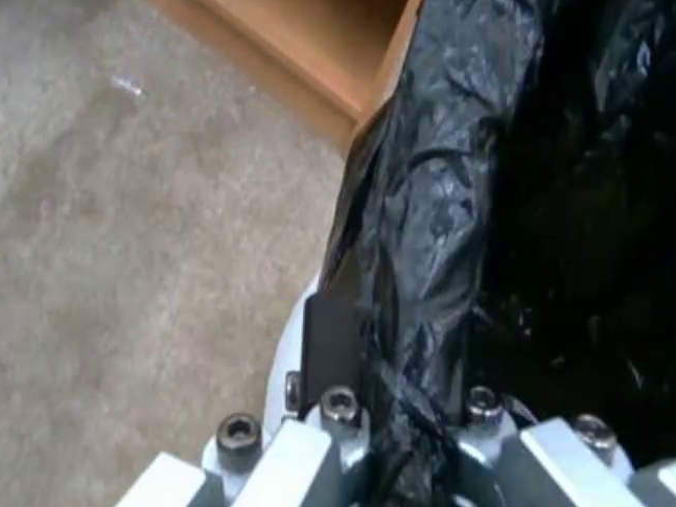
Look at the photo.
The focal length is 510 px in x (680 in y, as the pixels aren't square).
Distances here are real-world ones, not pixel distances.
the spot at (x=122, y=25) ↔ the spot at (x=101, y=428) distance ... 430 mm
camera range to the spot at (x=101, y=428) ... 463 mm
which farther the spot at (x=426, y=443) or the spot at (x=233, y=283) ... the spot at (x=233, y=283)
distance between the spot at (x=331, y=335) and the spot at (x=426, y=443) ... 30 mm
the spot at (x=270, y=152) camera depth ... 694 mm
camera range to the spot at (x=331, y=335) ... 112 mm
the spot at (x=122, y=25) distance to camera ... 698 mm
